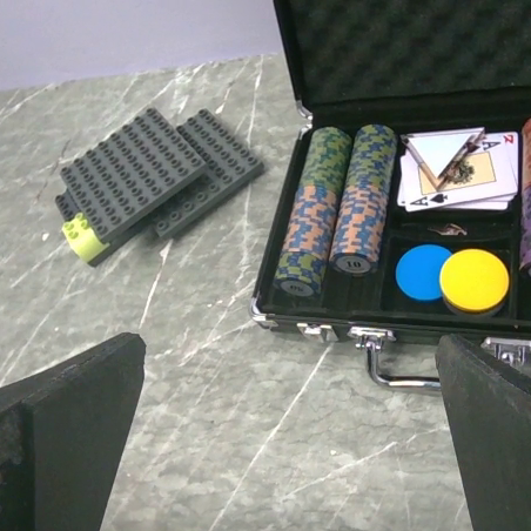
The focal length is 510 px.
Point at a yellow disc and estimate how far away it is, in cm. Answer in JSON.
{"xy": [472, 273], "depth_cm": 38.5}
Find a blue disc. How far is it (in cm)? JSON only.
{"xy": [417, 269], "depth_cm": 41.0}
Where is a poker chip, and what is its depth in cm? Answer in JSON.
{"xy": [303, 261], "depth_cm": 40.8}
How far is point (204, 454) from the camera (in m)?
0.406
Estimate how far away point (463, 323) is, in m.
0.350
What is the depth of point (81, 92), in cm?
72.5
